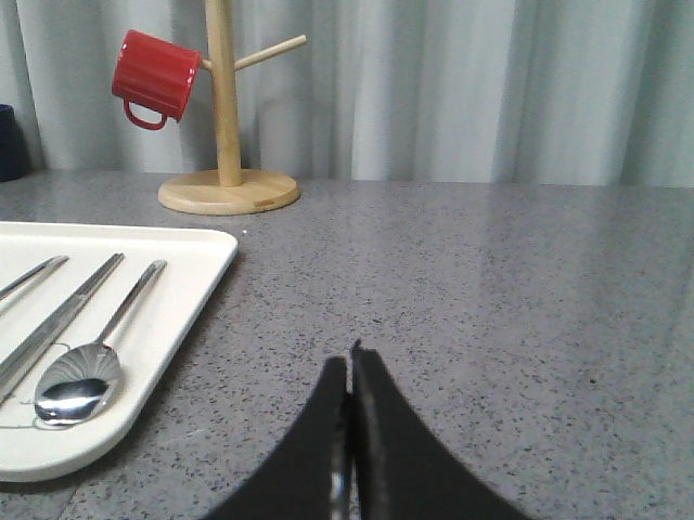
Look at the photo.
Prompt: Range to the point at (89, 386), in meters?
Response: 0.26 metres

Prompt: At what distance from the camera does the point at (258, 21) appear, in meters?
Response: 0.62 metres

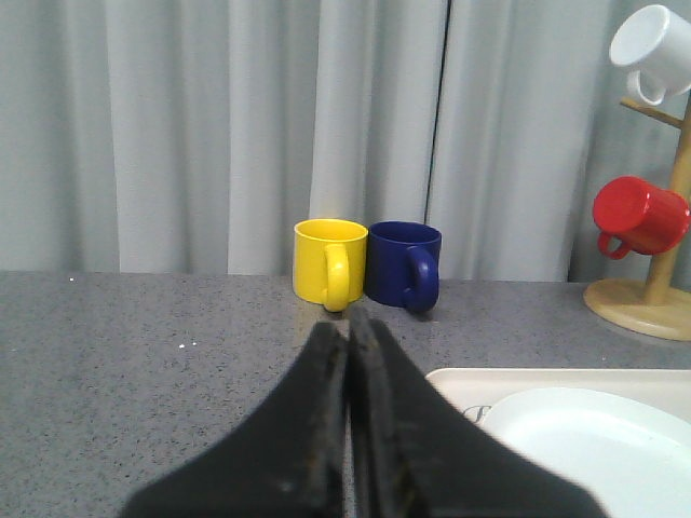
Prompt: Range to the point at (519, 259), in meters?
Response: 0.72 metres

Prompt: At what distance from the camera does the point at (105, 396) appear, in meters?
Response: 0.44 metres

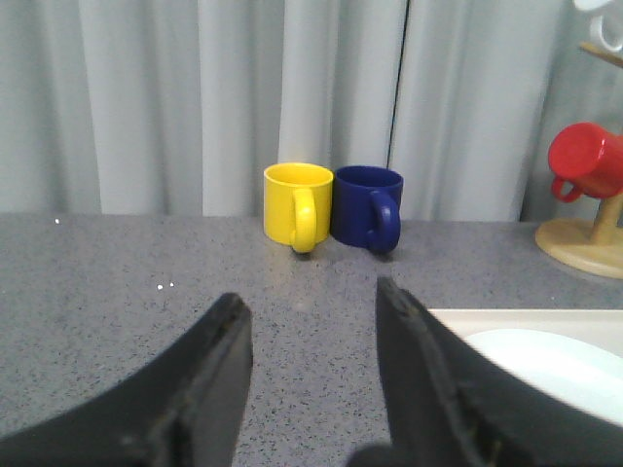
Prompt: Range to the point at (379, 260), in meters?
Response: 0.58 metres

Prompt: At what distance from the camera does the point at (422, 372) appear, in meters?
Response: 0.09 metres

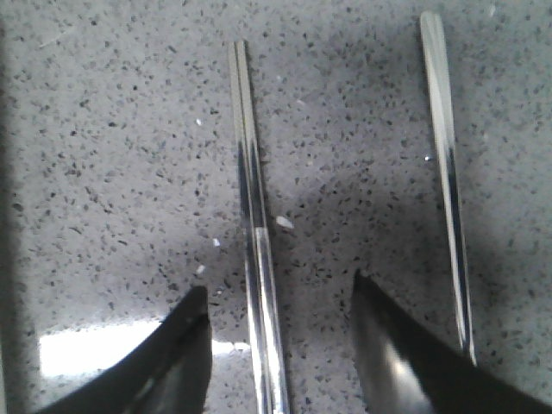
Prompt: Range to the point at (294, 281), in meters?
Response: 0.17 metres

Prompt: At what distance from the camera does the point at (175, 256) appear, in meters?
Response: 0.17 metres

